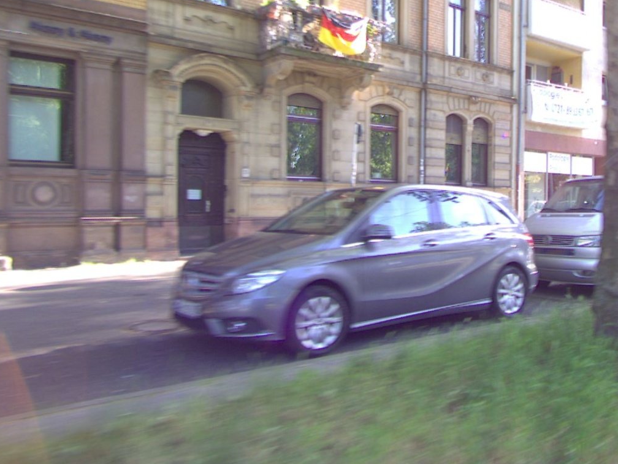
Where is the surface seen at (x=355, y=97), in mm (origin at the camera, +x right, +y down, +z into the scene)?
(1237, -3366, 15687)

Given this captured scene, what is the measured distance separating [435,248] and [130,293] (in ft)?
16.1

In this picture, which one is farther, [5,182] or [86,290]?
[5,182]

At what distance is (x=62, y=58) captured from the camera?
482 inches

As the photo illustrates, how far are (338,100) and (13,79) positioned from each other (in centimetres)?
714

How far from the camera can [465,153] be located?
1802cm

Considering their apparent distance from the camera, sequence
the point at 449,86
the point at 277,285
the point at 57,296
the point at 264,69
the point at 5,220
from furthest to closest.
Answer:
the point at 449,86
the point at 264,69
the point at 5,220
the point at 57,296
the point at 277,285

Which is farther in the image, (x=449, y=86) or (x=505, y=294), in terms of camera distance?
(x=449, y=86)

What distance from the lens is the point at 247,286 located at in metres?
5.42

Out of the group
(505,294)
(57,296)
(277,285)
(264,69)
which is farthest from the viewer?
(264,69)

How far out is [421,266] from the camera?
19.9ft

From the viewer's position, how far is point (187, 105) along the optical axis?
45.8 feet

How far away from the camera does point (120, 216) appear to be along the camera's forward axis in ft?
41.2

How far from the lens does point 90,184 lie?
12322 millimetres

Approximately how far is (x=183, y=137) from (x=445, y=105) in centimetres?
763

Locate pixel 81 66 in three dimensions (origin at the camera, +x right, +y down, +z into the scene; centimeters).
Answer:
(-436, -309, 1222)

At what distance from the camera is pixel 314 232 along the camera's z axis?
564 cm

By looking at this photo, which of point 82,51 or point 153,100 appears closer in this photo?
point 82,51

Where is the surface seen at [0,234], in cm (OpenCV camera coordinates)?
(-544, 3, 1155)

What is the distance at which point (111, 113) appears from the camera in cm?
1256

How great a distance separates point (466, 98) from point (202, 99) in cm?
799

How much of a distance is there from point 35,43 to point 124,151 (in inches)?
96.1

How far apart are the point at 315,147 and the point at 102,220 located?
5.56 m
